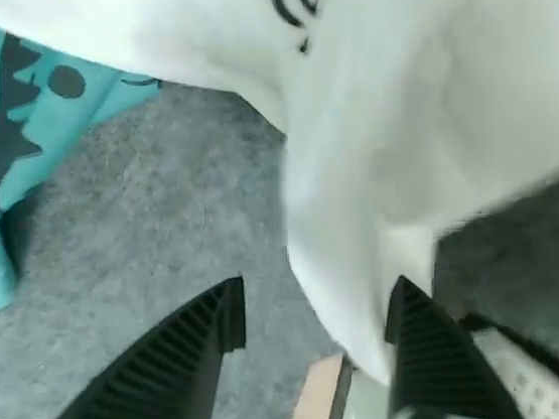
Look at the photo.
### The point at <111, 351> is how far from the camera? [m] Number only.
0.206

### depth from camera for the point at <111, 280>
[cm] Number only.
19.4

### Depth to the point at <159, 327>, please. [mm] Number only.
105

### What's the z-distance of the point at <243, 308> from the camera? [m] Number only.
0.124

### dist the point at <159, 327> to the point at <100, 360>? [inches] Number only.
4.9

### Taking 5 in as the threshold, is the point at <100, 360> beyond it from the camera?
Yes.

